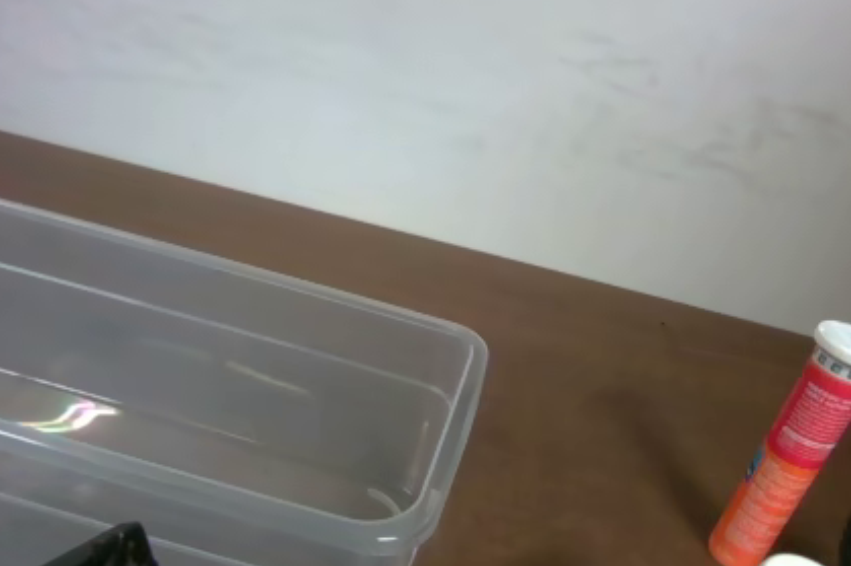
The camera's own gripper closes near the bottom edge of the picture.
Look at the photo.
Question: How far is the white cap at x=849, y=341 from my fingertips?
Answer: 24.7 cm.

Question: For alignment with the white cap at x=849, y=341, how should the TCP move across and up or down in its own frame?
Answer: Right 16.1 cm, then down 5.4 cm.

